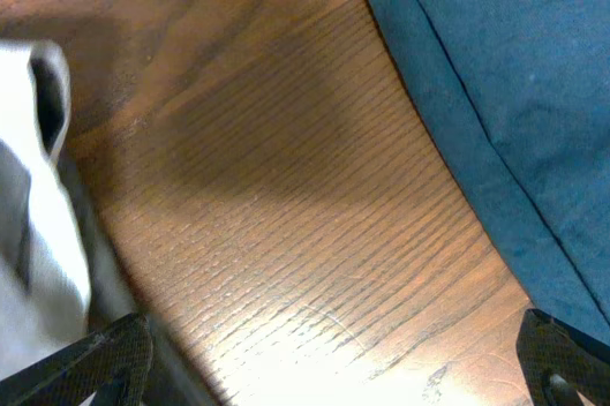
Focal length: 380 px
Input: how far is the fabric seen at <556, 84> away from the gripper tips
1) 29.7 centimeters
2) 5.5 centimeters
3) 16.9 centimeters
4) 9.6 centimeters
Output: 3)
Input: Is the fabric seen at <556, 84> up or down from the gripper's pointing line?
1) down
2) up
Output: 2)
